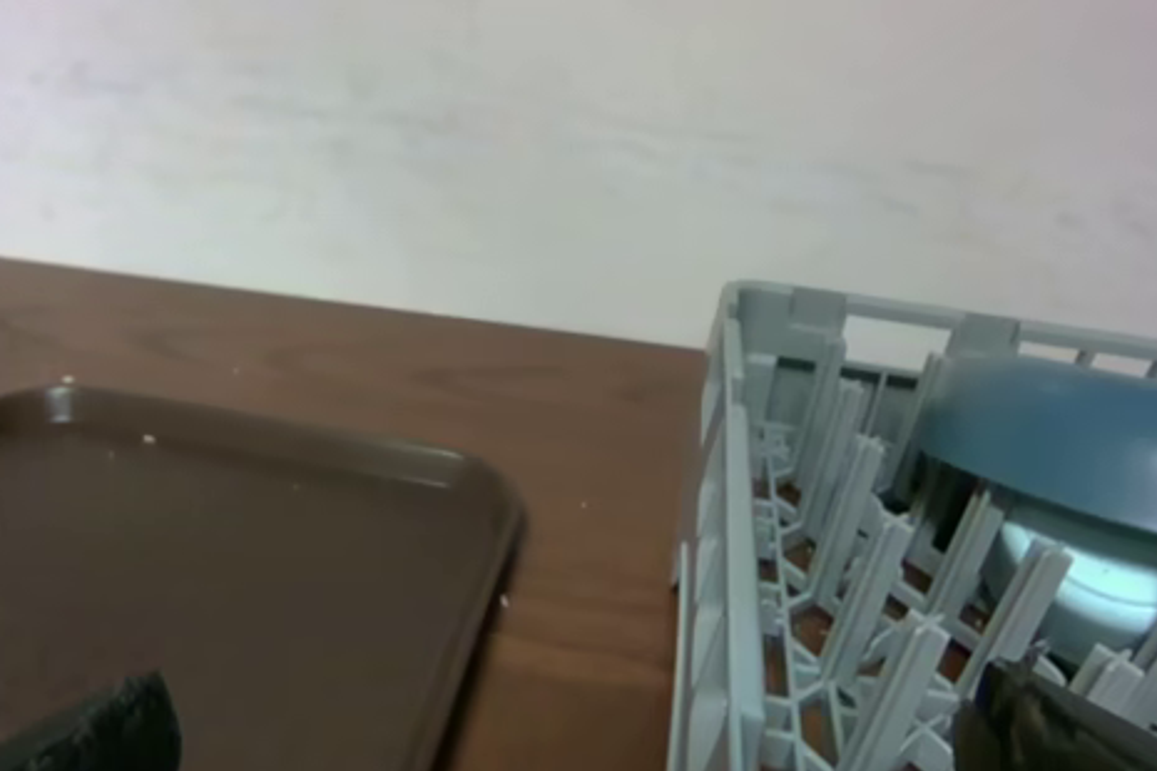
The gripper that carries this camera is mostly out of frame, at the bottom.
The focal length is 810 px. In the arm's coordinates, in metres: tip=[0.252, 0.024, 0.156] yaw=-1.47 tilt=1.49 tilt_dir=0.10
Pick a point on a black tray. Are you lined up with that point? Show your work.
Black tray: pixel (105, 535)
Spot straight below the gripper: below the picture
Gap right in the picture ≈ -0.198 m
Gap up in the picture ≈ 0.232 m
Picture right, in the arm's axes = (cos(yaw), sin(yaw)) = (cos(-1.47), sin(-1.47)) = (0.101, -0.995)
Picture up, in the arm's axes = (-sin(yaw), cos(yaw)) = (0.995, 0.101)
Move = gap right * picture right + gap up * picture up = -0.198 * (0.101, -0.995) + 0.232 * (0.995, 0.101) = (0.211, 0.220) m
New position = tip + move = (0.252, 0.024) + (0.211, 0.220) = (0.463, 0.244) m
Length of the move = sqrt(0.211^2 + 0.220^2) = 0.305 m
Lined up (within 0.02 m)? 0.305 >= 0.02, so no
